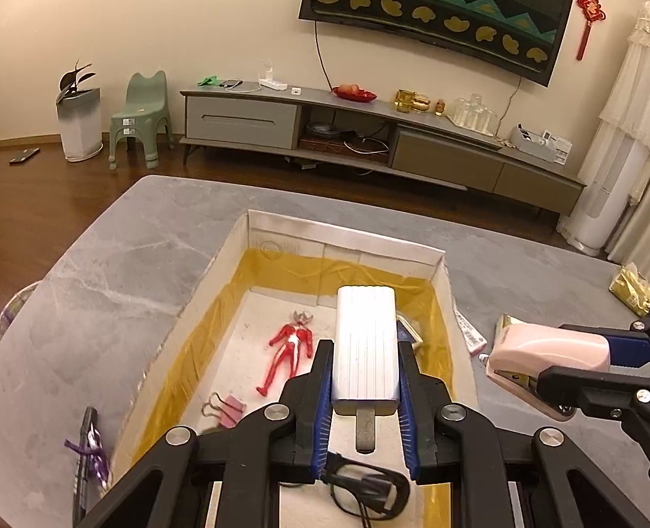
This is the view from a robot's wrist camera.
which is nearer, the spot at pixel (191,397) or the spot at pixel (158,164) the spot at pixel (191,397)
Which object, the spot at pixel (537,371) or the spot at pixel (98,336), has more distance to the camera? The spot at pixel (98,336) is deeper.
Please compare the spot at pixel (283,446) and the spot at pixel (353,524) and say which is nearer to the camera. I'd say the spot at pixel (283,446).
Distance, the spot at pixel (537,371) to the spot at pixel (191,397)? Straight line: 10.4 inches.
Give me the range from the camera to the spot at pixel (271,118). It's 57.7 inches away.
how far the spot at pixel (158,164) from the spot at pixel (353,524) Roughly 76.8 inches in a straight line.
